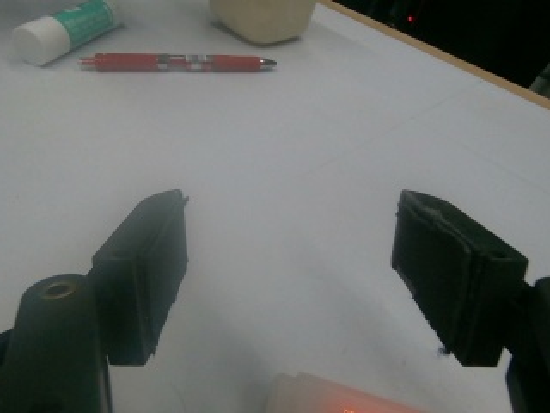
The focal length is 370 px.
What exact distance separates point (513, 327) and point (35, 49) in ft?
0.978

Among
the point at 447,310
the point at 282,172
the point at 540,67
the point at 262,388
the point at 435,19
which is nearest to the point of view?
the point at 447,310

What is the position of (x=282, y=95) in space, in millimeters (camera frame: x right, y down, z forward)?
(6, -84, 283)

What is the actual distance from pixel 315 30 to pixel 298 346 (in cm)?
35.9

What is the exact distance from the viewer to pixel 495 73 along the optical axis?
1.482 m

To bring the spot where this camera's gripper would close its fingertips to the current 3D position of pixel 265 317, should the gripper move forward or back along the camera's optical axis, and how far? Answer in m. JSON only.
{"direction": "forward", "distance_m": 0.035}

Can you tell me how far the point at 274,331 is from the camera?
0.474ft

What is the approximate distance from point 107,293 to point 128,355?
0.046 ft

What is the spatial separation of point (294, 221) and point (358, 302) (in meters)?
0.051

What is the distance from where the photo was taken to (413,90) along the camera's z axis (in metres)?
0.335

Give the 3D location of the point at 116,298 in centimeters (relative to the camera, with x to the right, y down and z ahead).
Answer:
(-3.0, 1.7, 6.9)

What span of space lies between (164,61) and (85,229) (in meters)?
0.163

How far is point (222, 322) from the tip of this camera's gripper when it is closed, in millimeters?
54

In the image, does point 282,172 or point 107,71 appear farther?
point 107,71

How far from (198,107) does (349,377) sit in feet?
0.619

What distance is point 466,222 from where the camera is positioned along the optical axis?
82mm

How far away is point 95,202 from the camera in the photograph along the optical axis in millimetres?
173

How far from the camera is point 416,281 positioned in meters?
0.091

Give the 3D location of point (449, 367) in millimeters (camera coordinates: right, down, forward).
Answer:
(68, 63, 147)

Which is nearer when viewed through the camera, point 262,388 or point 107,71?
point 262,388

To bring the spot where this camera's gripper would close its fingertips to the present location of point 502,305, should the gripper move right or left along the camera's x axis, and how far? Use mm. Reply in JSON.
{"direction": "right", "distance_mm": 38}

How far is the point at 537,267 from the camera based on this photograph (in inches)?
7.82

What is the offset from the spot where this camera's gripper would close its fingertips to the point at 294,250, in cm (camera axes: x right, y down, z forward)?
(0.5, 1.4, 6.3)

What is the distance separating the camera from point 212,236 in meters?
0.172

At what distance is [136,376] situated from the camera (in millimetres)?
123

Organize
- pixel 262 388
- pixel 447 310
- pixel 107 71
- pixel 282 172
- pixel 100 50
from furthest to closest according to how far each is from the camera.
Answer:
pixel 100 50 > pixel 107 71 > pixel 282 172 > pixel 262 388 > pixel 447 310

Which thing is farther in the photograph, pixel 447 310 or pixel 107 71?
pixel 107 71
